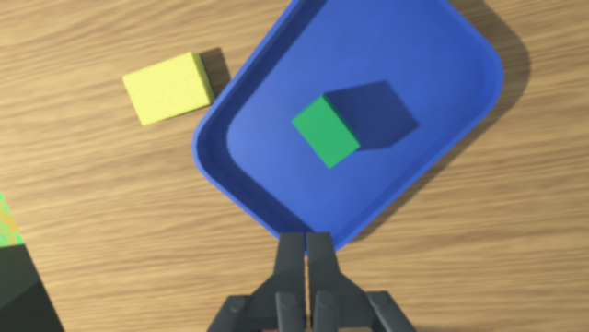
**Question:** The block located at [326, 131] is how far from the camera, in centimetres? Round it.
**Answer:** 32 cm, roughly.

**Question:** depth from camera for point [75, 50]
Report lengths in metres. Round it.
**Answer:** Point [75, 50] sits about 0.39 m away.

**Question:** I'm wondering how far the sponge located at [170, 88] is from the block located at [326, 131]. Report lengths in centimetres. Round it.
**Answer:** Just about 18 cm.

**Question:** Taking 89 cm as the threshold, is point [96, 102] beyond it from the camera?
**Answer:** no

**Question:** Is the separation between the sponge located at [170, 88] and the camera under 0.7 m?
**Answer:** yes

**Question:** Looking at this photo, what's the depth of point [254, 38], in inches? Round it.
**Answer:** The depth is 14 in.

